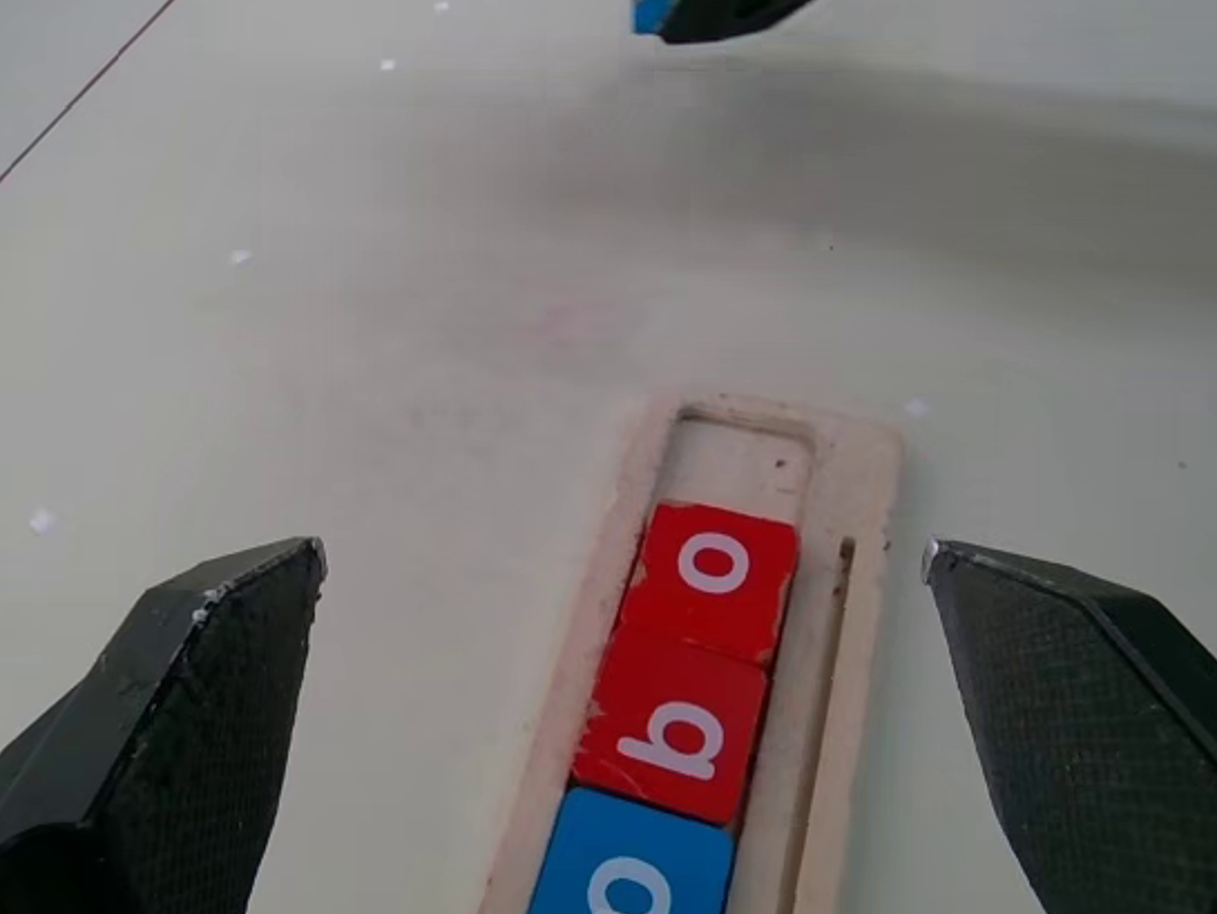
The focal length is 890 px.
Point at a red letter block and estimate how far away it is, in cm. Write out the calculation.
Pixel: (713, 568)
Endpoints: (639, 561), (784, 597)
Apparent size = √((784 − 639)² + (597 − 561)²) = 149 px
Physical size ≈ 3.0 cm
Depth = focal length × physical size ÷ apparent size = 890 × 3.0 ÷ 149 = 17.9 cm
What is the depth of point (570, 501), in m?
0.202
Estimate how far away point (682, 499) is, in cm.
19.7
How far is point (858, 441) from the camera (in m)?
0.198
